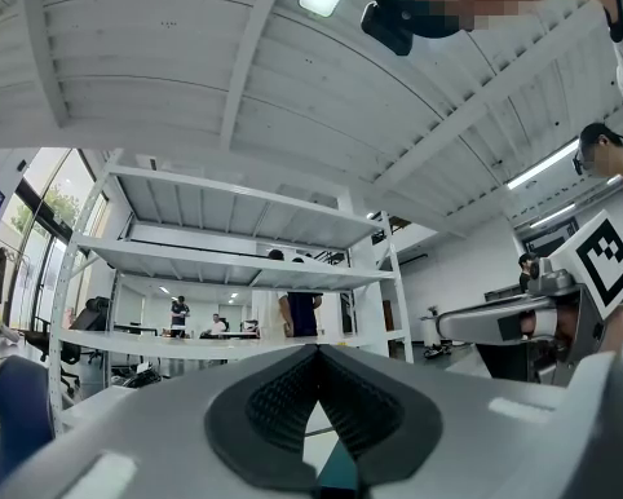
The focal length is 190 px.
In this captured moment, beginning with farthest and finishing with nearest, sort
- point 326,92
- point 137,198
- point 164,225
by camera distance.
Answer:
point 326,92, point 164,225, point 137,198

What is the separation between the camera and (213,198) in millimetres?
1083

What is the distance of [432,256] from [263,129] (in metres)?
5.009

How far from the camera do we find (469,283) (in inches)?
148.30

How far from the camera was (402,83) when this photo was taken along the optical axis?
1.298 meters

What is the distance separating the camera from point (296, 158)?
2.048m

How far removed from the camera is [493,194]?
2661mm

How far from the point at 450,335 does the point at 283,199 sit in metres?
1.094

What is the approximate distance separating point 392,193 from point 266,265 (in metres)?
2.522

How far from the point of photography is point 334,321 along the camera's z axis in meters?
3.574

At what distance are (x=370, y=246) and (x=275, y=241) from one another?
967 millimetres

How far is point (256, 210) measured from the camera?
1.228m

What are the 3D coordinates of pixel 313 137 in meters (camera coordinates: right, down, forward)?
(0.017, -1.150, 1.852)

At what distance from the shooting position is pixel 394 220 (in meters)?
4.959

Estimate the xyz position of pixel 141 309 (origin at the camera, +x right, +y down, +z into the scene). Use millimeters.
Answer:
(-6259, 2163, 5683)

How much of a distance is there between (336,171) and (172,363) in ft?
14.618

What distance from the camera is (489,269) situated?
3418 mm

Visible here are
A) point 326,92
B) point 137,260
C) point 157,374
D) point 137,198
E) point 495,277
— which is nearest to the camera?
point 137,260

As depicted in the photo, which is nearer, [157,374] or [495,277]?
[157,374]

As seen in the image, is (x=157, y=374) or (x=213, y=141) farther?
(x=157, y=374)

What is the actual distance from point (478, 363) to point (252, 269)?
3.101 m

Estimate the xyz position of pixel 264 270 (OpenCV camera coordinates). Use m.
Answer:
(-0.256, 0.115, 1.039)

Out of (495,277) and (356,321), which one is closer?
(356,321)
